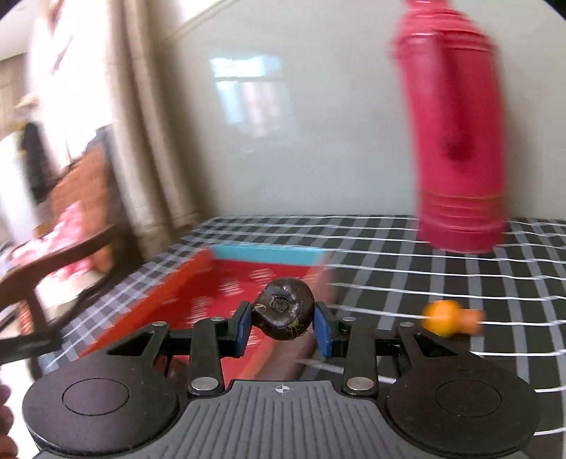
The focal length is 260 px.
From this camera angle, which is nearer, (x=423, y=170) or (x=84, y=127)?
(x=423, y=170)

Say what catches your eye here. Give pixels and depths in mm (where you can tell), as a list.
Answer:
- tall red thermos (456,134): 222 mm
- orange fruit (442,316): 188 mm
- dark brown water chestnut (286,309)
- red box (212,293): 346 mm

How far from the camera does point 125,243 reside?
0.73 metres

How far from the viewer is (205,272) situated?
1.127ft

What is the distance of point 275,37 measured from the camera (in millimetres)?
415

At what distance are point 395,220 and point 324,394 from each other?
0.43 m

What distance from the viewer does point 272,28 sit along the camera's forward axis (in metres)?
0.41

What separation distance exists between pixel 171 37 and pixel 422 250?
800 millimetres

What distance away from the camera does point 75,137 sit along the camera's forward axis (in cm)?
120.4

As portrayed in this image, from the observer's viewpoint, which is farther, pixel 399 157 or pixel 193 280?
pixel 399 157

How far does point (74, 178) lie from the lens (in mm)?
939

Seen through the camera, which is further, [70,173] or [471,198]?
[70,173]

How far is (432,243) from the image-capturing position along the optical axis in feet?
1.09

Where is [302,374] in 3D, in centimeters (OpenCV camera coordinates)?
(1.7, 11.2, 20.9)

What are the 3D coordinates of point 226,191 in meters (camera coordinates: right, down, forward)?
(-0.146, -0.136, 0.666)

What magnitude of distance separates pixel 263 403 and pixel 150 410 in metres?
0.03

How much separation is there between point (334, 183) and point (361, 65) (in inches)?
9.44

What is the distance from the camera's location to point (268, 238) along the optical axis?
1.578ft
